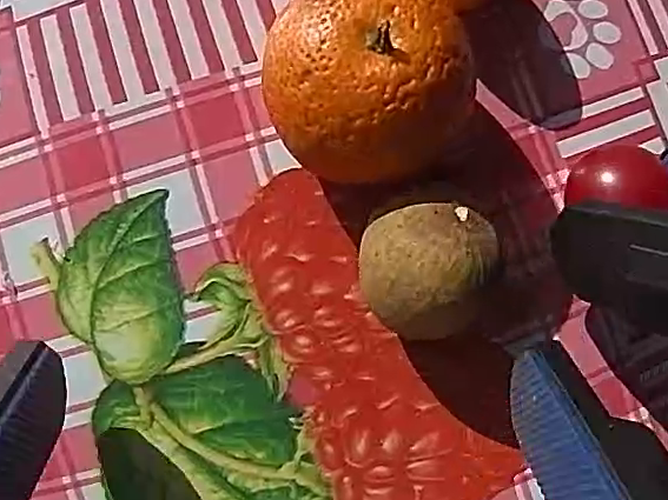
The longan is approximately 2.4 centimeters in width.
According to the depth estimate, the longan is 11.6 centimeters from the camera.
